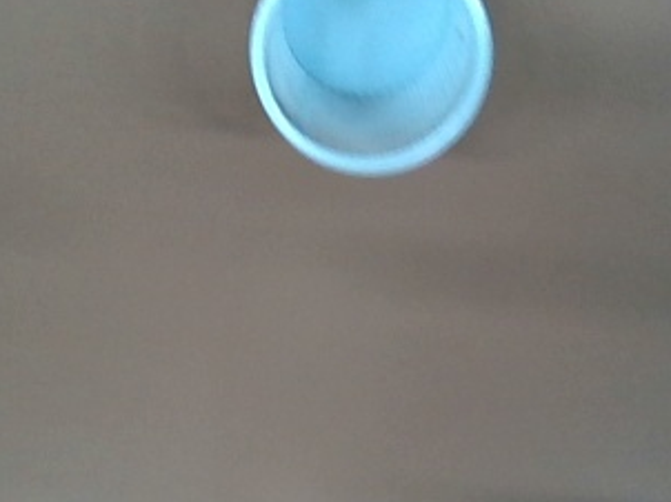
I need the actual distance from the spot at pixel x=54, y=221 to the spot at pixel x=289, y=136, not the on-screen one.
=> They're about 7.3 inches apart.
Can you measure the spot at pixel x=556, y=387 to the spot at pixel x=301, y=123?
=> Somewhere around 9.8 inches.
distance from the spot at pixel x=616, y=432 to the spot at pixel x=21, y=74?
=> I'd say 15.4 inches.
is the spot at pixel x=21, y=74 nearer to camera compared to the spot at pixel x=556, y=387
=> yes
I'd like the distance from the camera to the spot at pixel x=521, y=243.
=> It's about 18.3 inches away.
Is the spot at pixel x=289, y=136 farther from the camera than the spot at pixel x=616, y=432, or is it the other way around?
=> Looks like the spot at pixel x=616, y=432.
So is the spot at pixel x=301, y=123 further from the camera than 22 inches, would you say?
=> no
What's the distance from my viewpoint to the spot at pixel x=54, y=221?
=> The depth is 18.2 inches.
